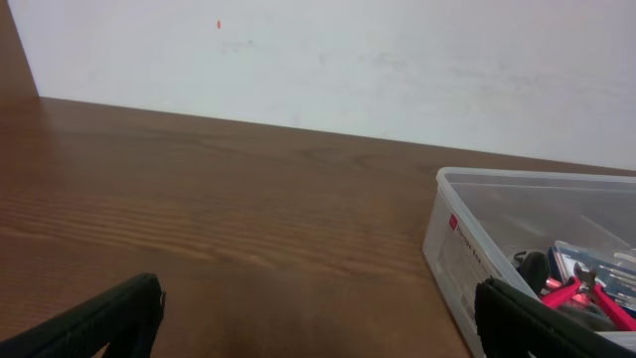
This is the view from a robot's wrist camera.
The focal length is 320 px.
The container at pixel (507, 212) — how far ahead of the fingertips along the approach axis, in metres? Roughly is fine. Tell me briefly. The approach depth from the fingertips to the container at pixel (507, 212) is about 0.24 m.
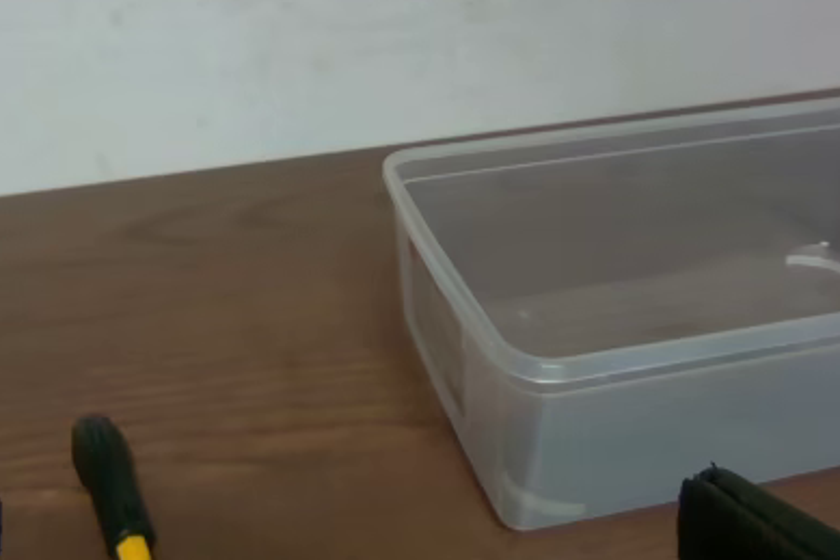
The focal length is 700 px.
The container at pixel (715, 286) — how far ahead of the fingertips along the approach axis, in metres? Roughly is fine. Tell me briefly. The approach depth from the fingertips to the container at pixel (715, 286) is about 0.30 m.
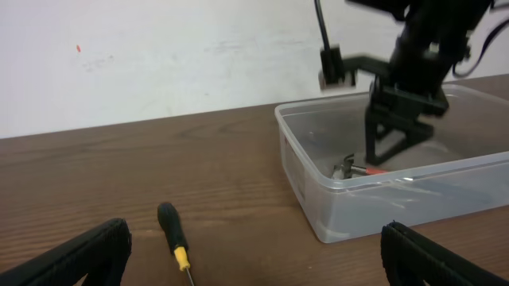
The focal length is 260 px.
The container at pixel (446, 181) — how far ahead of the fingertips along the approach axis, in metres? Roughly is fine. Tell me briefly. The approach depth from the fingertips to the container at pixel (446, 181) is about 0.15 m.
